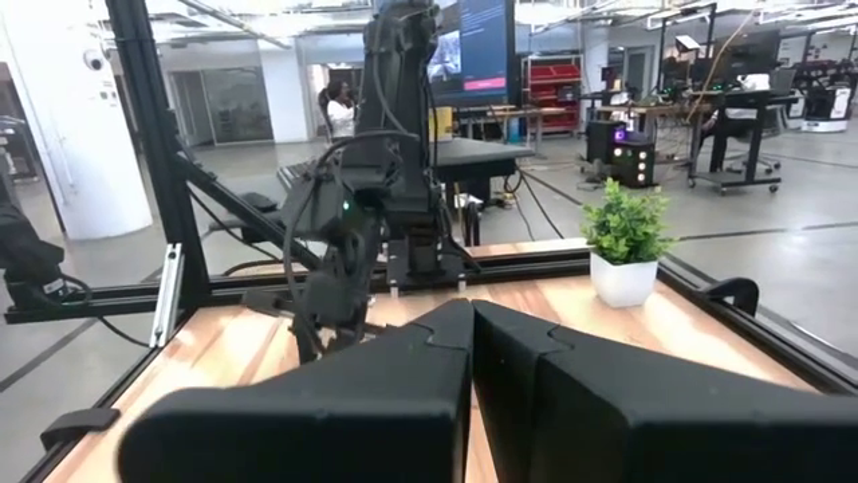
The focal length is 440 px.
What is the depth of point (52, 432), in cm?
42.1
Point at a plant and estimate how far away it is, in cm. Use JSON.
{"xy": [624, 228], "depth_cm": 55.7}
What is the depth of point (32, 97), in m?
3.197
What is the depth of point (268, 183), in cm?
117.2
